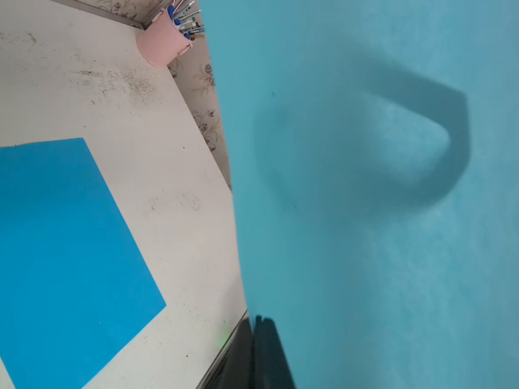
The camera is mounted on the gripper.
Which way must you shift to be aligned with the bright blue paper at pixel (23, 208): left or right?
left
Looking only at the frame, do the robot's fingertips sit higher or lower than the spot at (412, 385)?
higher
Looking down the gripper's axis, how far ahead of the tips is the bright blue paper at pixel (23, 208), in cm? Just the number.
25.9
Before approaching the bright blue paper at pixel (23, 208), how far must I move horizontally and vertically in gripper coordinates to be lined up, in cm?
30.2 to the left / 13.6 down
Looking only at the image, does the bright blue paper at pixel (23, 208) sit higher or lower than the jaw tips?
higher
